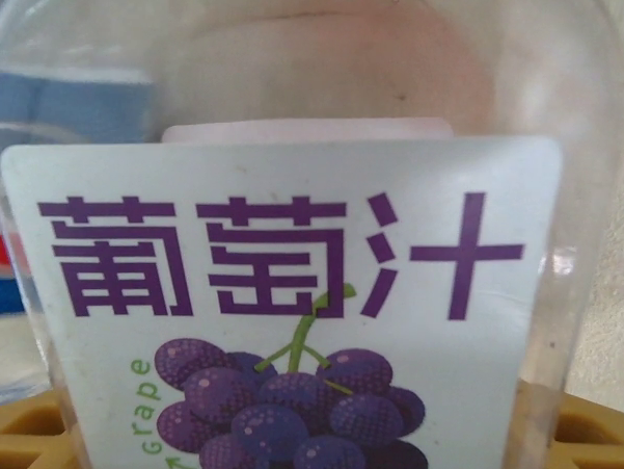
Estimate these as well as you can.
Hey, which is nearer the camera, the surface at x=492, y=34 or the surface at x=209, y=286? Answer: It's the surface at x=209, y=286.
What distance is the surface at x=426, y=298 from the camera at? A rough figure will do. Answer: It's about 5 cm away.
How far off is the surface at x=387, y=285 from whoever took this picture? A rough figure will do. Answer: It's 5 cm away.
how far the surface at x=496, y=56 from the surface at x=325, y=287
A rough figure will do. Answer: Looks like 7 cm.
